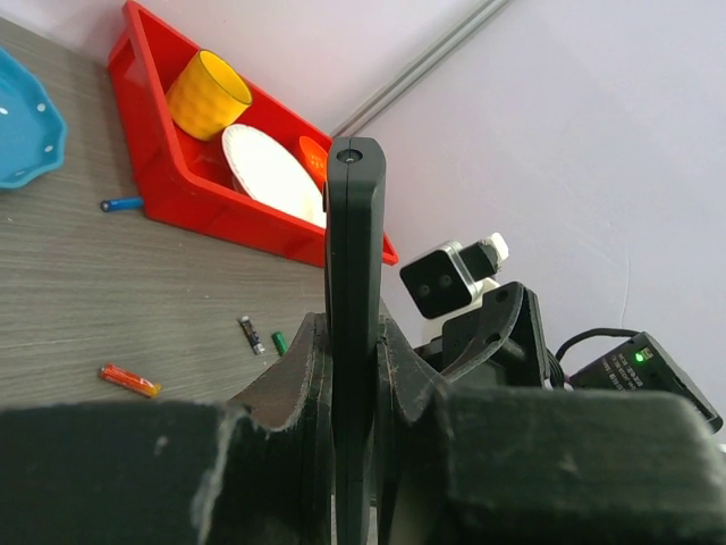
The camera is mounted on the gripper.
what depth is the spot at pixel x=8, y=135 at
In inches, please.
Approximately 14.1 in.

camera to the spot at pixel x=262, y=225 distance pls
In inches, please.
I'd say 20.4 in.

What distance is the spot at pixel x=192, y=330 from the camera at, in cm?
Roughly 41.0 cm.

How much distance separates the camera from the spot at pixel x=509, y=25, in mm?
Its depth is about 792 mm.

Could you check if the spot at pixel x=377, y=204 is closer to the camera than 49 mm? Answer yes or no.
No

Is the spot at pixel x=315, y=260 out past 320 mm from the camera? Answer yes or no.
Yes

